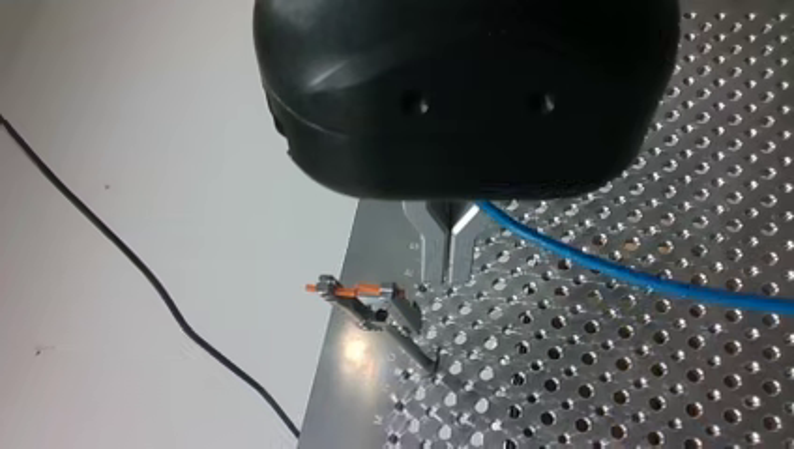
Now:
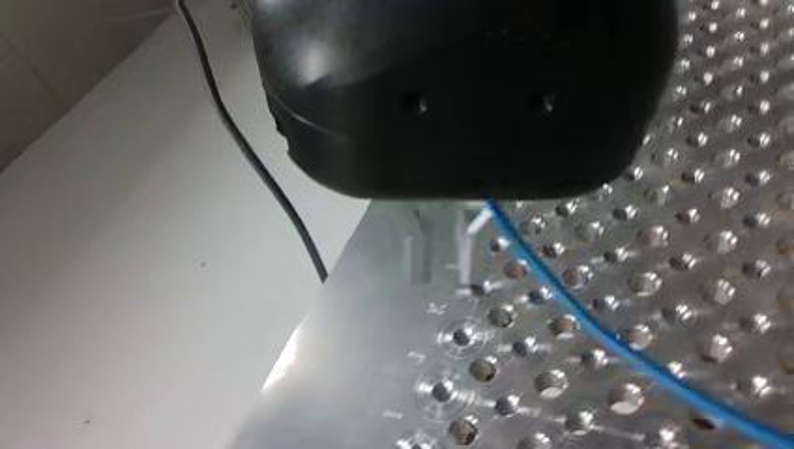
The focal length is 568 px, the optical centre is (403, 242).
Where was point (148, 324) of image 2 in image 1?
[69, 255]
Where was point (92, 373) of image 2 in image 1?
[27, 308]
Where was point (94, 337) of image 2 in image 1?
[17, 273]
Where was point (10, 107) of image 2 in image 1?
out of view
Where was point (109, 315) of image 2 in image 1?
[24, 248]
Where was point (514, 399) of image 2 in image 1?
out of view
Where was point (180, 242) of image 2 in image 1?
[75, 163]
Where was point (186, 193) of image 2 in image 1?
[65, 103]
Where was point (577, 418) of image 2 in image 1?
out of view
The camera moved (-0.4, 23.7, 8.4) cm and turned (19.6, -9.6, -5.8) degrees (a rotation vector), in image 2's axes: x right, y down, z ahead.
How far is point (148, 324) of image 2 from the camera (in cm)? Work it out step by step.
Match in image 1: (69, 255)
Lens distortion: small
Without the rotation = (69, 255) rotated by (-19.6, 9.6, 5.8) degrees = (163, 420)
Shift in y = 420 − 324 = 96 px
Pixels from centre = 420 − 242 = 178 px
Depth = (focal length × move down − pixels from centre × move ahead) ÷ shift = (568 × 23.7 − 178 × 8.4) ÷ 96 = (13461.6 − 1495.2) ÷ 96 = 11966.4 ÷ 96 = 124.6 cm
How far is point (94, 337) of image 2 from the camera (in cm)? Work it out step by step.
Match in image 1: (17, 273)
Lens distortion: small
Without the rotation = (17, 273) rotated by (-19.6, 9.6, 5.8) degrees = (113, 432)
Shift in y = 432 − 337 = 95 px
Pixels from centre = 432 − 242 = 190 px
Depth = (focal length × move down − pixels from centre × move ahead) ÷ shift = (568 × 23.7 − 190 × 8.4) ÷ 95 = (13461.6 − 1596) ÷ 95 = 11865.6 ÷ 95 = 124.9 cm
